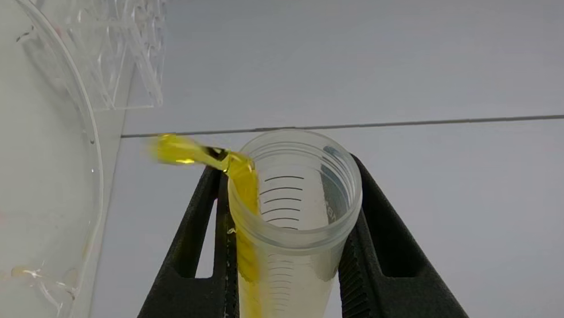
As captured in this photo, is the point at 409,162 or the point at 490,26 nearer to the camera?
the point at 409,162

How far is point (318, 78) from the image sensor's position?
436mm

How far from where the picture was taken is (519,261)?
33.8cm

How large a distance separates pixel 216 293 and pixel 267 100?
0.359m

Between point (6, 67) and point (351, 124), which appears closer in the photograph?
point (6, 67)

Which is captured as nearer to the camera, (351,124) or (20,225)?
(20,225)

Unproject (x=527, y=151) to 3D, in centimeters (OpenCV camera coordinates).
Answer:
(24.1, -0.6, 38.9)

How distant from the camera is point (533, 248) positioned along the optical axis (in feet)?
1.127

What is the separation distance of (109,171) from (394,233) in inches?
13.61

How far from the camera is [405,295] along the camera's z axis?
75mm

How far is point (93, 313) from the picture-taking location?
304 mm

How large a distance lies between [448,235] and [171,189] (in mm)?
266

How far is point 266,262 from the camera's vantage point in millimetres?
92

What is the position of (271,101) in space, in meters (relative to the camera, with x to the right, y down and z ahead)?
(-0.013, -0.063, 0.421)

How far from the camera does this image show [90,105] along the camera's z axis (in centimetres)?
33.5

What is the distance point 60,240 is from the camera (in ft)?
0.885

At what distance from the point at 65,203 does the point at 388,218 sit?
27.3 centimetres

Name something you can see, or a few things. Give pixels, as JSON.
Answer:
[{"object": "test tube", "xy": [296, 225]}]
